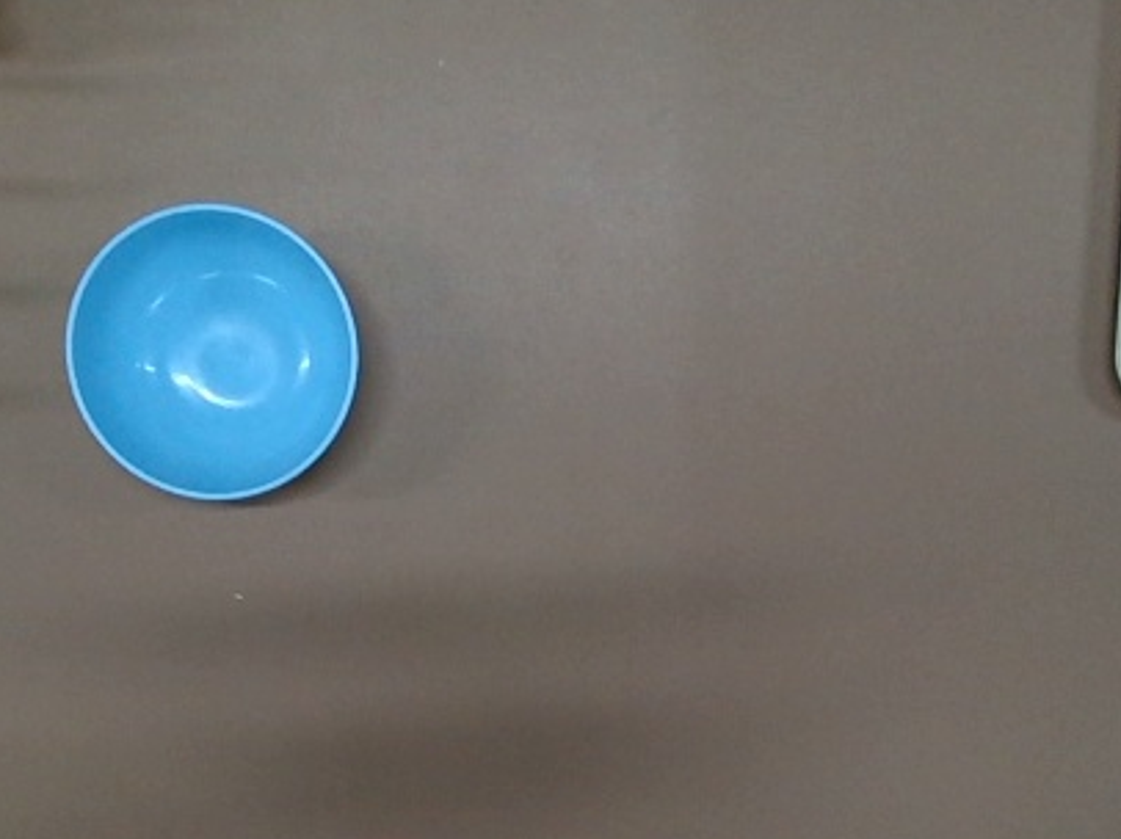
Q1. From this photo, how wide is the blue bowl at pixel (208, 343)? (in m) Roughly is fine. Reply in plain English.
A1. I'd say 0.14 m.

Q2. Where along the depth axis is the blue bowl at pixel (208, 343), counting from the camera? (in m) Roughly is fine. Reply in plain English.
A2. 0.54 m.

